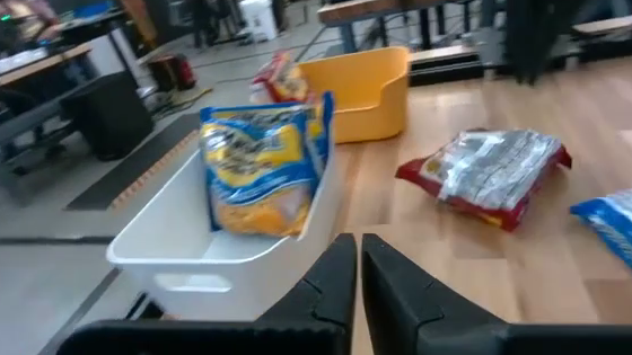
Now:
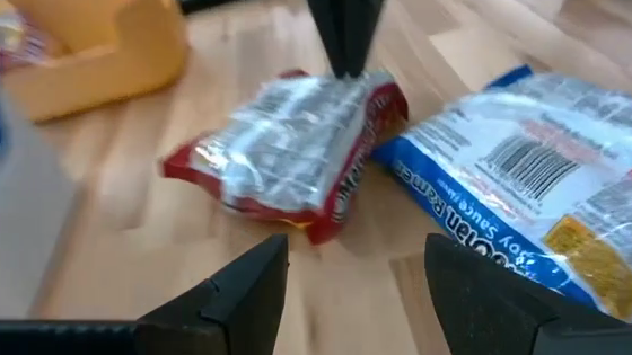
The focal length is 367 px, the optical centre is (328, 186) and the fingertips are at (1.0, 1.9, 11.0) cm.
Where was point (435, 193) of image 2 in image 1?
[624, 238]
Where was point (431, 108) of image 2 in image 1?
[621, 185]
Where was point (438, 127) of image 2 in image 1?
out of view
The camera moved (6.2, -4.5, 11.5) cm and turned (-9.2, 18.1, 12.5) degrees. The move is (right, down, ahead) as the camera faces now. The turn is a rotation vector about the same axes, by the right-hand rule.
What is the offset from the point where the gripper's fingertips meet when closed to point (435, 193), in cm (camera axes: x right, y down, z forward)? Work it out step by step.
Same point in image 1: (624, 238)
Lens distortion: small
With the camera's turn undone = (624, 238) rotated by (9.2, -18.1, -12.5) degrees = (466, 132)
Shift in y = 132 - 193 = -61 px
Pixels from centre = 132 - 186 = -54 px
Depth = (focal length × move down - pixels from centre × move ahead) / shift = (367 × (-4.5) - (-54) × 11.5) / (-61) = (-1651.5 - (-621)) / (-61) = -1030.5 / (-61) = 16.9 cm
Right of the camera = (x - centre x) × depth / focal length = (435 - 328) × 16.9 / 367 = 4.9 cm
Down from the camera = (y - centre y) × depth / focal length = (193 - 186) × 16.9 / 367 = 0.3 cm
From the fingertips = (right, down, depth) - fingertips = (4.9, 0.3, 16.9) - (1.0, 1.9, 11.0) = (3.9, -1.6, 5.9) cm
Is that point where the fingertips would close? no
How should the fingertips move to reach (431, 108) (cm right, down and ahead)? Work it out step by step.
Same point in image 1: (621, 185)
Lens distortion: small, but the shift is too small to rely on once the turn is undone
Depth by eye ≈ 24.1 cm
Right of the camera = (x - centre x) × depth / focal length = (431 - 328) × 24.1 / 367 = 6.8 cm
Down from the camera = (y - centre y) × depth / focal length = (108 - 186) × 24.1 / 367 = -5.1 cm
From the fingertips = (right, down, depth) - fingertips = (6.8, -5.1, 24.1) - (1.0, 1.9, 11.0) = (5.8, -7.0, 13.1) cm
Is that point where the fingertips would close? no
